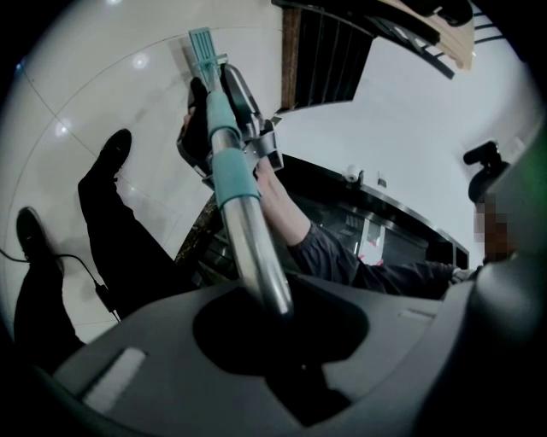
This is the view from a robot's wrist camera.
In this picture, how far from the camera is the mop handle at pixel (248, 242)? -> Approximately 8.1 centimetres.
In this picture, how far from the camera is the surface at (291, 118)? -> Approximately 120.8 centimetres.
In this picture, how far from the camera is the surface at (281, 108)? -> Approximately 128.0 centimetres.
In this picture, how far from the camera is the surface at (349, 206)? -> Approximately 106.9 centimetres.
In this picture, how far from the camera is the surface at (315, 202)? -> Approximately 111.0 centimetres.
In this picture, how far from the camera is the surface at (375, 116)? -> Approximately 117.6 centimetres.
